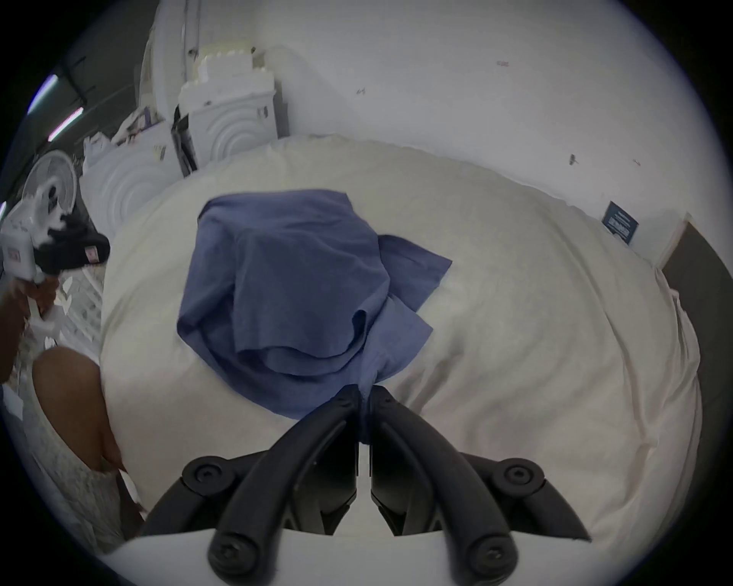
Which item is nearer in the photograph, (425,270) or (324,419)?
(324,419)

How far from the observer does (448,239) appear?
0.962 feet

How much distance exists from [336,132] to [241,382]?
1296mm

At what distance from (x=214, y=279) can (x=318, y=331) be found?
150 mm

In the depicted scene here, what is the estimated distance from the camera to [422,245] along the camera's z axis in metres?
0.283

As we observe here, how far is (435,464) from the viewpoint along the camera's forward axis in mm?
47

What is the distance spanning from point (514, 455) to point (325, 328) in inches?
7.79

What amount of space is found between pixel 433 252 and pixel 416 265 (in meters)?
0.044

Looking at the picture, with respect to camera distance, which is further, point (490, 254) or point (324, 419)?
point (490, 254)

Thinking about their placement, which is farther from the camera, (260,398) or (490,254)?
(490,254)

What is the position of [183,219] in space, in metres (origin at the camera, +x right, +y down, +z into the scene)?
(-0.446, -0.179, 0.384)

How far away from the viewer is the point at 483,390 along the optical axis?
159 mm

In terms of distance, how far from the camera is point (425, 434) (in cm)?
6.2

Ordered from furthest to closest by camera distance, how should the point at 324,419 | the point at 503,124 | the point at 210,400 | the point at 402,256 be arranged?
the point at 503,124 > the point at 402,256 > the point at 210,400 > the point at 324,419

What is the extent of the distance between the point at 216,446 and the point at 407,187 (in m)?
0.507

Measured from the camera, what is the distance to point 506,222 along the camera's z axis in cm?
33.8

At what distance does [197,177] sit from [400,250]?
35.99 inches

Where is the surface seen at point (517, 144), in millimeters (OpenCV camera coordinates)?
(569, -564, 558)

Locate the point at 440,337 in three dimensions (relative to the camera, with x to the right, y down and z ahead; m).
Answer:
(0.070, 0.041, 0.194)

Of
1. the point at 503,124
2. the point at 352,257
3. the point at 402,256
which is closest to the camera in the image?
the point at 352,257

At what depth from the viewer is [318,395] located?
0.150m

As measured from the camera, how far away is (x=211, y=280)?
0.703 feet

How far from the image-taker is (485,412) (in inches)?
5.72
